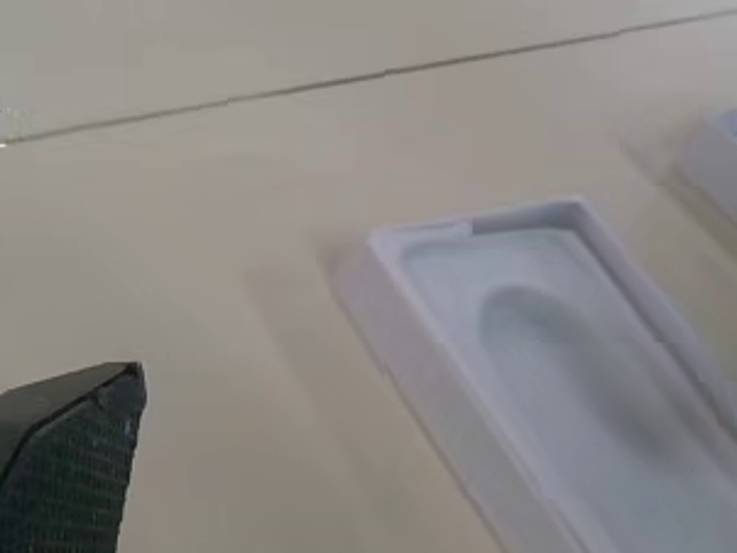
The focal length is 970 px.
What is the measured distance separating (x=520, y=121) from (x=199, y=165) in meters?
0.14

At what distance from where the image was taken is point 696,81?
0.46 meters

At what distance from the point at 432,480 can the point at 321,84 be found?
0.15m

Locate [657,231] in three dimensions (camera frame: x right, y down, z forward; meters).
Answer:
(0.105, -0.016, 0.349)

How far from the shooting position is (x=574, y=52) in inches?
16.47

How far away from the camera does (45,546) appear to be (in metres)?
0.08

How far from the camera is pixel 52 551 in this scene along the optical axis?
77mm

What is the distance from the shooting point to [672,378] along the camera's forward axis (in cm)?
29.3

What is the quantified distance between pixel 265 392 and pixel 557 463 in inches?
3.11

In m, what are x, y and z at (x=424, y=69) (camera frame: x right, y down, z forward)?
(0.021, -0.075, 0.355)

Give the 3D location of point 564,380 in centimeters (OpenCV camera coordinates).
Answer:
(5.5, 2.9, 27.0)

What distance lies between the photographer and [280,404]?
225 millimetres

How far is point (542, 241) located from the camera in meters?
0.31

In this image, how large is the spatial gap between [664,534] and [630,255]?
0.328ft

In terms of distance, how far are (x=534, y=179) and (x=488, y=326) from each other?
3.31 inches

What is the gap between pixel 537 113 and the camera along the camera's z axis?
0.37 m

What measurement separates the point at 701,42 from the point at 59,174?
1.185 feet

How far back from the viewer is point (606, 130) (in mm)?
385
